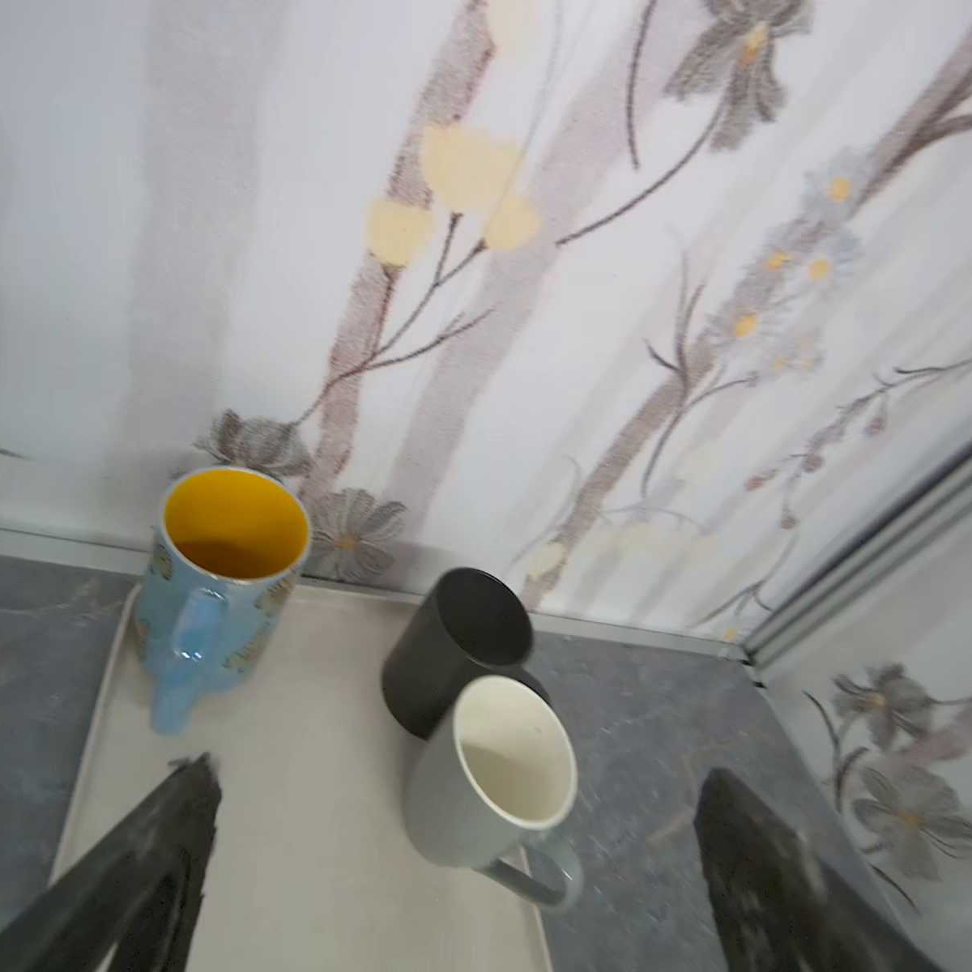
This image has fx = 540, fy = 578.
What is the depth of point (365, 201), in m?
0.316
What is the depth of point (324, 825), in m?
0.332
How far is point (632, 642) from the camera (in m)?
0.622
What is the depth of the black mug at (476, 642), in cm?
39.7
